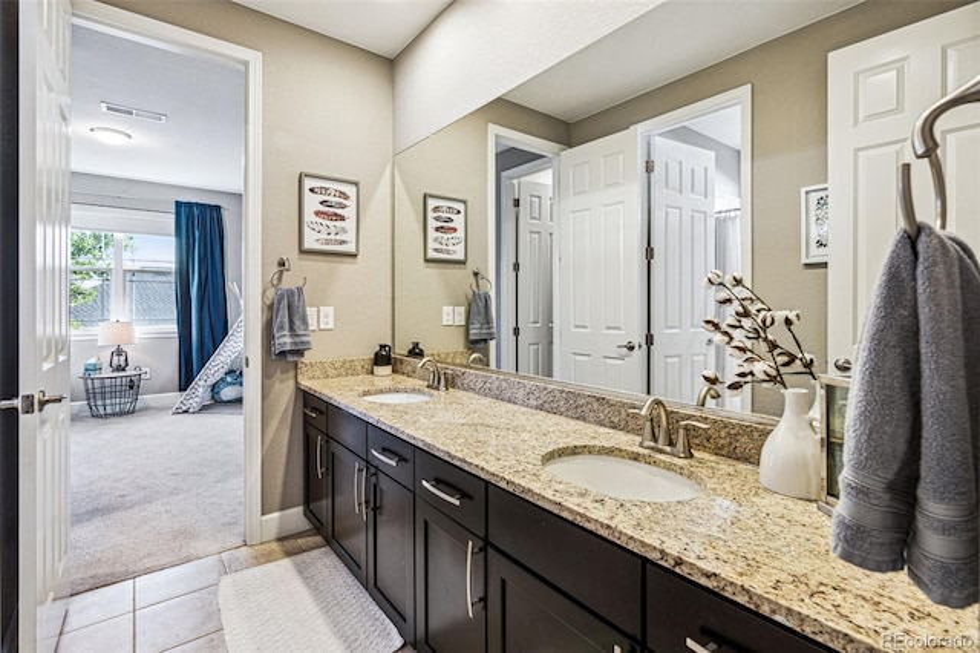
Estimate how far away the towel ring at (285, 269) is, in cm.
252.5
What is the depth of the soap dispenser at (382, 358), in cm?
277.5
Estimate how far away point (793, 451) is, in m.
1.047
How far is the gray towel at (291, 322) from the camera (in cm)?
245.5
